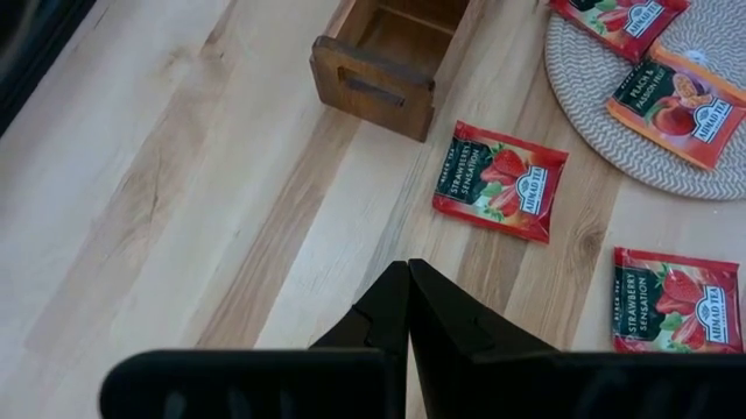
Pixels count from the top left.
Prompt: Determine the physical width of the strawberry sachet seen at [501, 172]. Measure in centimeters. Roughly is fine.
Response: 7cm

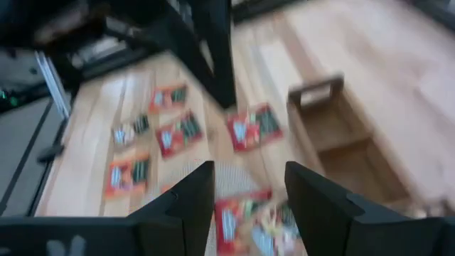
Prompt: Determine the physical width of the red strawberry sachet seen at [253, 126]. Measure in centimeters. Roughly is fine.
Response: 7cm

